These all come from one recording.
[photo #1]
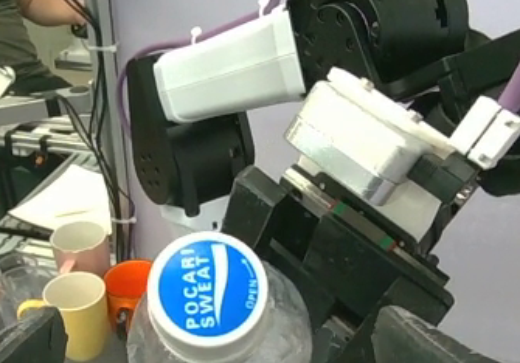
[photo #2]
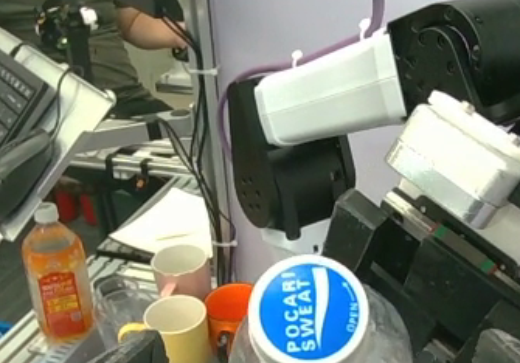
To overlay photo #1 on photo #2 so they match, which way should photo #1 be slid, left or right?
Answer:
right
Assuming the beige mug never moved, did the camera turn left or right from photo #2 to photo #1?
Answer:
right
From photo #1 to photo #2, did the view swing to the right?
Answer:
no
